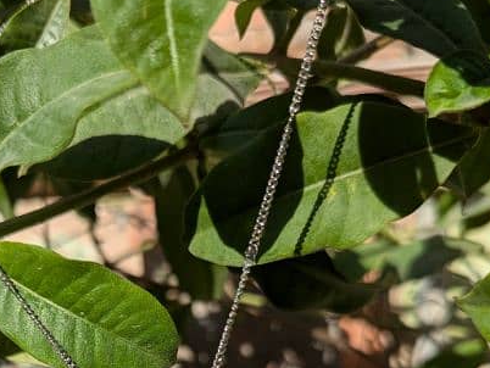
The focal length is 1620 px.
Work out how far the green leaf at (324,182) is from the plant stem at (349,73).
A: 4.0 cm
B: 2.6 cm
Answer:
A
Would you say the green leaf at (324,182) lies more than 10 cm from where the camera is?
A: No
B: Yes
Answer:
B
I'd like the distance from the camera to the point at (404,6).
A: 33.0 cm
B: 9.5 cm
C: 17.7 cm
D: 5.1 cm
Answer:
A
Less than 20 cm from the camera: is that where the plant stem at (349,73) is?
A: No
B: Yes
Answer:
A
